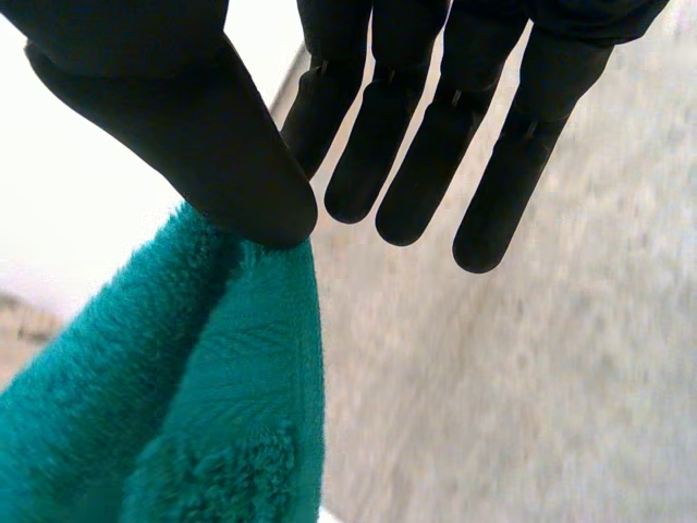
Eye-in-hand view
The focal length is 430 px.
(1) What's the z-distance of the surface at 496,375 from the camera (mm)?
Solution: 620 millimeters
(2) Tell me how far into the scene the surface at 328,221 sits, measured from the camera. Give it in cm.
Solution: 82 centimeters
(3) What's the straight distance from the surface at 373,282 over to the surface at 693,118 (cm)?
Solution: 52 centimeters
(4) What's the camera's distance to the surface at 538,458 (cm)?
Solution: 57 centimeters
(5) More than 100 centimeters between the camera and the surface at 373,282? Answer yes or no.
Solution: no
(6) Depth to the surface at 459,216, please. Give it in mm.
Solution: 704 millimeters
